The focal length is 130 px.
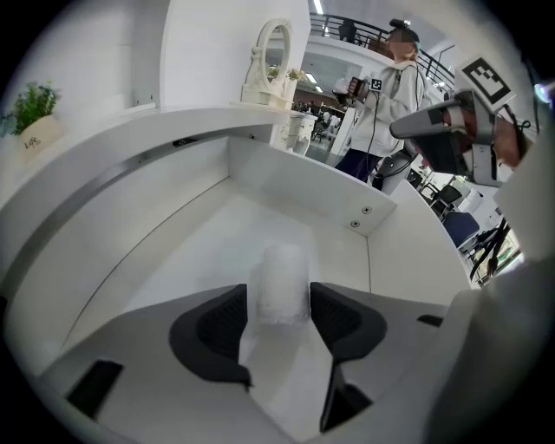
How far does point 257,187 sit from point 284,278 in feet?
0.58

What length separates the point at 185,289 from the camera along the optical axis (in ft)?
0.34

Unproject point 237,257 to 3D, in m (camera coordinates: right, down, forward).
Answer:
(-0.044, 0.040, 0.139)

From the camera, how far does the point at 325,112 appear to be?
10.188 ft

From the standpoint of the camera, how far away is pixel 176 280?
0.10 metres

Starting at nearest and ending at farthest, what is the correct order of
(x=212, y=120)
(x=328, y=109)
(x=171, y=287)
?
1. (x=212, y=120)
2. (x=171, y=287)
3. (x=328, y=109)

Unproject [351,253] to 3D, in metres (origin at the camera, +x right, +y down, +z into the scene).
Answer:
(0.112, 0.047, 0.179)

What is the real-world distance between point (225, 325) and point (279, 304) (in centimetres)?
3.7

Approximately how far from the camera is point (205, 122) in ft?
0.22

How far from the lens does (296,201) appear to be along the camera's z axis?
220 millimetres

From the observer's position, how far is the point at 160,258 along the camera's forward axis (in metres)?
0.11

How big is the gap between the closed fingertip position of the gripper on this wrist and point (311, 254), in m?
0.07

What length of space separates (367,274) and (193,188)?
0.919 ft

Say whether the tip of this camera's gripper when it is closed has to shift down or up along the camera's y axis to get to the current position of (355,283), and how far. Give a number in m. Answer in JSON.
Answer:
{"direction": "down", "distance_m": 0.026}

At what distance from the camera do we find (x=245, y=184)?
23.1 cm

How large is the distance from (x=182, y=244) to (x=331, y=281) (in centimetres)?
18.1

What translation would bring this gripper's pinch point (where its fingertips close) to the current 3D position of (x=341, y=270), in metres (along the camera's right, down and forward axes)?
(0.076, 0.009, 0.046)

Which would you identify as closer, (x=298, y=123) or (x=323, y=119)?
(x=298, y=123)

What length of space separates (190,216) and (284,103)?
1.49m

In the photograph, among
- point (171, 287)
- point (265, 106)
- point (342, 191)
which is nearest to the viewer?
point (171, 287)

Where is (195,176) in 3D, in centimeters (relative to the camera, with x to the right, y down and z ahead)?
(-11.7, -6.6, 16.5)

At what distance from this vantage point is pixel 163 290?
0.09 meters

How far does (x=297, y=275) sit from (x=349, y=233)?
0.15 metres

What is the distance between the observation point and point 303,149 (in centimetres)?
147.1

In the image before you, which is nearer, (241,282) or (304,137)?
(241,282)

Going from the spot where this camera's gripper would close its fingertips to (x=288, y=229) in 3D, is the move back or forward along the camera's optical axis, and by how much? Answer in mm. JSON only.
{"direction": "forward", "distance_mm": 73}
